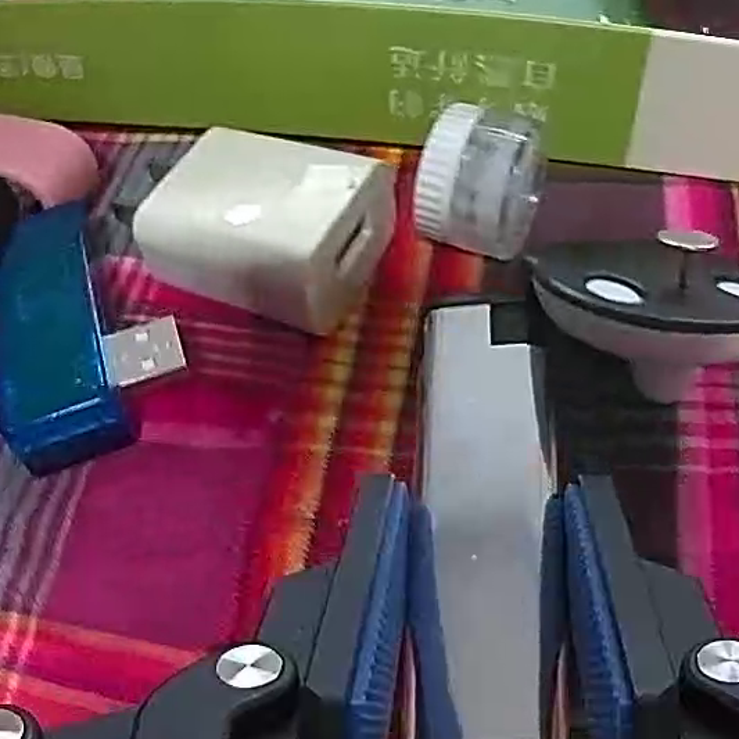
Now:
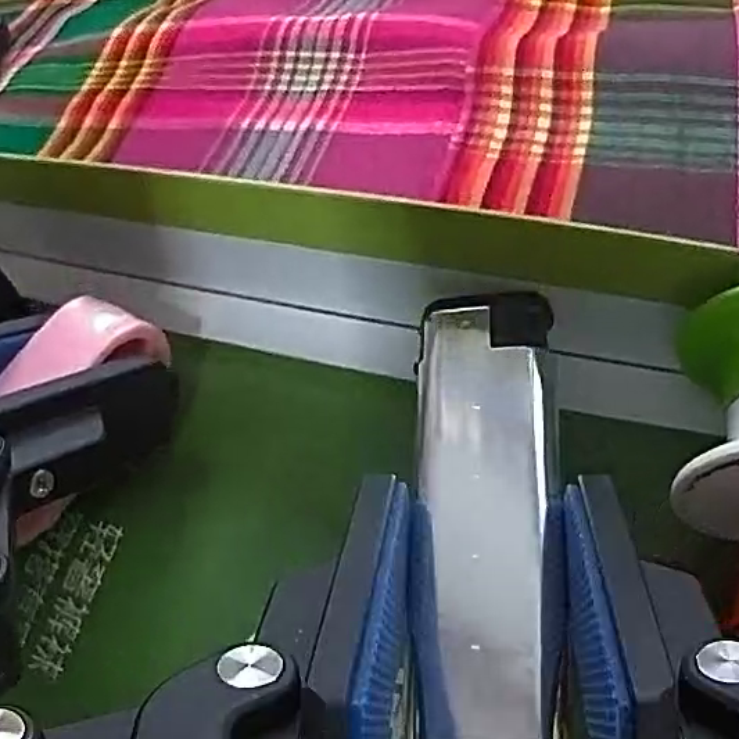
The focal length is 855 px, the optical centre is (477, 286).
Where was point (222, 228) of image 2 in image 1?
out of view
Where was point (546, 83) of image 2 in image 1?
out of view
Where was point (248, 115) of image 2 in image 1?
out of view
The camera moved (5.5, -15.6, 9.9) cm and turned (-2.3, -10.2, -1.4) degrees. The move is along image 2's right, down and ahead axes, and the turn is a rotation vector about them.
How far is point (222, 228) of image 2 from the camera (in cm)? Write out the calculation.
Match in image 1: out of view, so can't triangulate
Depth by eye ≈ 15.2 cm
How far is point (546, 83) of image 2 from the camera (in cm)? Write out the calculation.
Match in image 1: out of view, so can't triangulate
Depth by eye ≈ 20.8 cm
